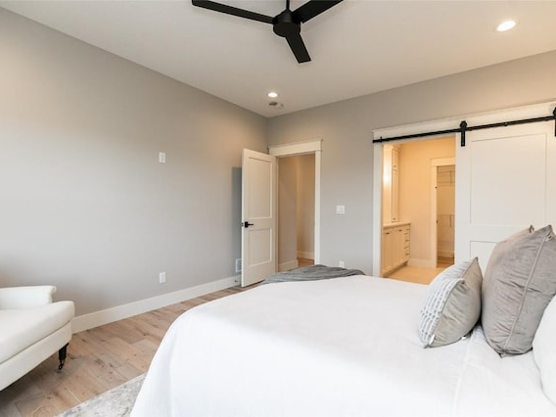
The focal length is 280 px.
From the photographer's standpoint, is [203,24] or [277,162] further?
[277,162]

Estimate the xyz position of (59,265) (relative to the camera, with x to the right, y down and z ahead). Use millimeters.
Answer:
(-1972, 516, 2562)

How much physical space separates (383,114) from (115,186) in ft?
10.9

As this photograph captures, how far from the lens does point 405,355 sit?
3.29ft

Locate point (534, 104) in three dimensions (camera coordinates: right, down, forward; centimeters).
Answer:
(256, -104, 284)

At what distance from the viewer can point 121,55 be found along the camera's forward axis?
2.95 meters

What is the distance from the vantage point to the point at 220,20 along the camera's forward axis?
2344mm

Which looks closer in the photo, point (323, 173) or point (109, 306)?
point (109, 306)

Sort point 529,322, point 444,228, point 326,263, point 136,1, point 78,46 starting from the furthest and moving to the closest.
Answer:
point 444,228
point 326,263
point 78,46
point 136,1
point 529,322

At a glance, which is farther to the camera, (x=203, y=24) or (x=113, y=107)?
(x=113, y=107)

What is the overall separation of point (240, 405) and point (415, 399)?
648 millimetres

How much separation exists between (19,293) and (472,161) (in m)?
4.28

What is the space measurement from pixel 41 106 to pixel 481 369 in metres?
3.41

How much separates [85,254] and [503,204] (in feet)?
13.9

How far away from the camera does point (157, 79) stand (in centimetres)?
330

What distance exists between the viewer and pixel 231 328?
1255 mm

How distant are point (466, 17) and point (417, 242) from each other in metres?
4.24

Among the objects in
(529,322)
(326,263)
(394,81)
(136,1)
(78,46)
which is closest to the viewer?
(529,322)

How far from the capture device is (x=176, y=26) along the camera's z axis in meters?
2.44

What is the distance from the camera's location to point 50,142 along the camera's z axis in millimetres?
2507

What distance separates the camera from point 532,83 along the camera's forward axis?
2877 mm

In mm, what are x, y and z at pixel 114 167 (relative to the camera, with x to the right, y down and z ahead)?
(-1688, -419, 2928)

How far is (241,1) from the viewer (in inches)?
84.3
